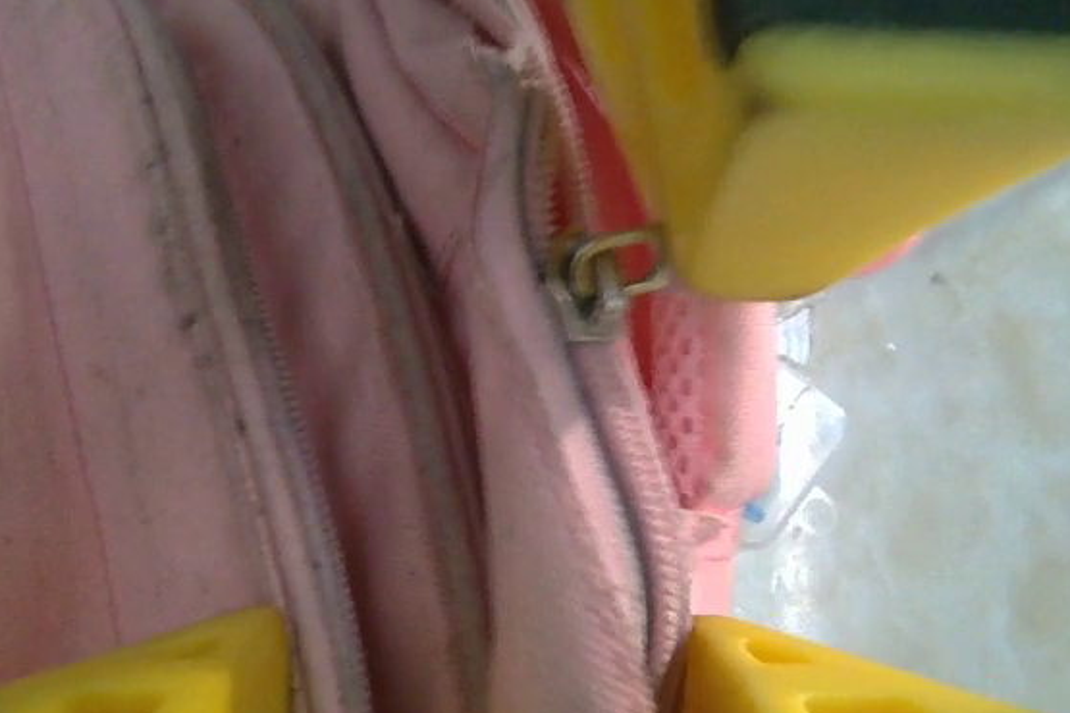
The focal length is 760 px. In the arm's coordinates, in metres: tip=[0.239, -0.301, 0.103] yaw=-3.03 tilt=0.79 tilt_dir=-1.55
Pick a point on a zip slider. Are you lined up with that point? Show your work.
Zip slider: at (588, 284)
Where the gripper would land, going straight down: (499, 650)
Error right in the image ≈ 0.009 m
Error up in the image ≈ 0.042 m
Image right, in the arm's axes = (cos(yaw), sin(yaw)) = (cos(-3.03), sin(-3.03)) = (-0.994, -0.111)
Image up, in the arm's axes = (-sin(yaw), cos(yaw)) = (0.111, -0.994)
Move = error right × image right + error up × image up = 0.009 × (-0.994, -0.111) + 0.042 × (0.111, -0.994) = (-0.004, -0.043) m
Target = tip + move = (0.239, -0.301) + (-0.004, -0.043) = (0.235, -0.344) m
Length of the move = √((-0.004)² + (-0.043)²) = 0.043 m
Lined up (within 0.02 m)? 0.043 ≥ 0.02, so no
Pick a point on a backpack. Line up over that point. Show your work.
Backpack: at (253, 293)
Where the gripper would land, going straight down: (499, 650)
Error right in the image ≈ -0.037 m
Error up in the image ≈ 0.051 m
Image right, in the arm's axes = (cos(yaw), sin(yaw)) = (cos(-3.03), sin(-3.03)) = (-0.994, -0.111)
Image up, in the arm's axes = (-sin(yaw), cos(yaw)) = (0.111, -0.994)
Move = error right × image right + error up × image up = -0.037 × (-0.994, -0.111) + 0.051 × (0.111, -0.994) = (0.042, -0.047) m
Target = tip + move = (0.239, -0.301) + (0.042, -0.047) = (0.281, -0.348) m
Length of the move = √(0.042² + (-0.047)²) = 0.063 m
Lined up before the move (within 0.02 m)? 0.063 ≥ 0.02, so no
